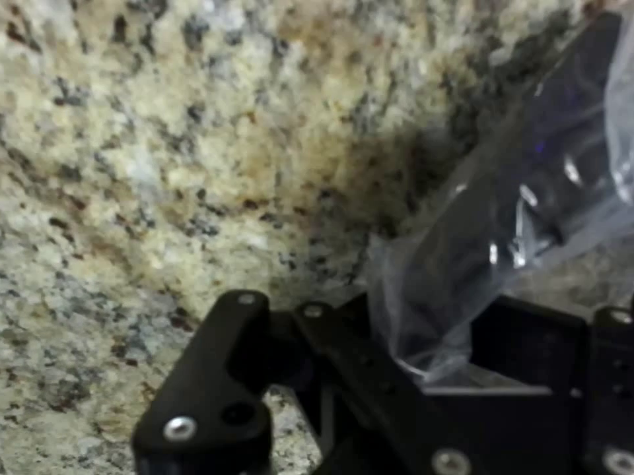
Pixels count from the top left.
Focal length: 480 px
Compute the norm of the vector from the surface at (385, 368) to the surface at (177, 353).

Around 10.3 centimeters.

Compute the norm of the vector from the surface at (14, 363) to the surface at (501, 452).

Around 17.2 centimeters.

Compute the norm of the vector from the surface at (34, 315) to the surface at (534, 189).

Around 16.1 centimeters.

